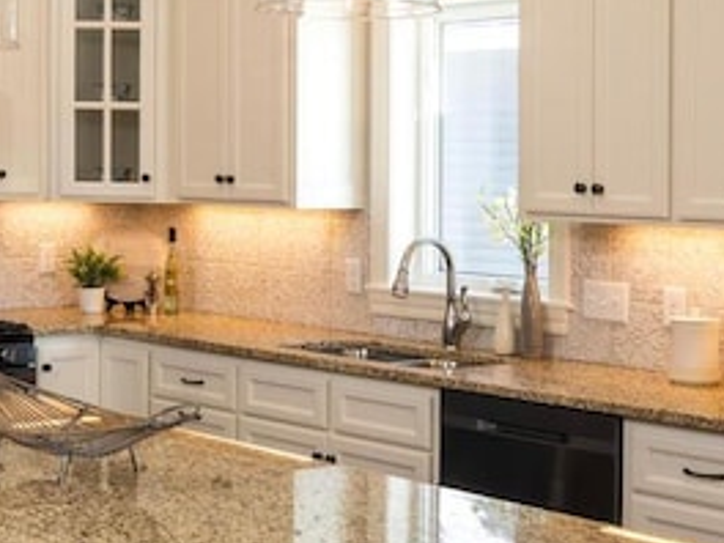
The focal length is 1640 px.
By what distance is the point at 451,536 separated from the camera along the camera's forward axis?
2585 mm

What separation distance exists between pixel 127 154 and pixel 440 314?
136 centimetres

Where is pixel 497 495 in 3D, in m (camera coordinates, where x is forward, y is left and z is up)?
(4.37, -0.35, -0.59)

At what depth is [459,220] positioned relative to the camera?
5.42m

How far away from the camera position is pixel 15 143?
19.1 feet

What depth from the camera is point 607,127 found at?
4472 mm

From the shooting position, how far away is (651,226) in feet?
14.9

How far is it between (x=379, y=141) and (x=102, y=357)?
124 cm

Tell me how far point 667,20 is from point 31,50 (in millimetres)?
2497

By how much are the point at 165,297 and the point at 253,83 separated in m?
1.05

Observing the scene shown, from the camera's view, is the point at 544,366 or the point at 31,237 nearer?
the point at 544,366

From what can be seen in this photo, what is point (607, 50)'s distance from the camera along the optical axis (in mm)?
4458

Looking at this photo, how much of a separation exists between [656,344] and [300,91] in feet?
4.87

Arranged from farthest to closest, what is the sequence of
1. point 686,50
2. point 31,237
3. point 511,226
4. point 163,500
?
point 31,237 → point 511,226 → point 686,50 → point 163,500

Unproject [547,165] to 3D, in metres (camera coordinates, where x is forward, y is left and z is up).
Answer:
(4.64, -0.51, 0.30)

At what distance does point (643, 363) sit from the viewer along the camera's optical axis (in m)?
4.79

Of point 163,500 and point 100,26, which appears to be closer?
point 163,500

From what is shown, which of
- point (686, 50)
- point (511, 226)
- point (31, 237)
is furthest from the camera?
point (31, 237)

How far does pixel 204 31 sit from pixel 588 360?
6.09 feet

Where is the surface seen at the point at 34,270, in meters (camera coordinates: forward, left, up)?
(6.19, 1.25, 0.00)

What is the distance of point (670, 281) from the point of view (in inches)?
185

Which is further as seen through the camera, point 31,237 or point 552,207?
point 31,237

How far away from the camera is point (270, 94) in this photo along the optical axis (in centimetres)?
553
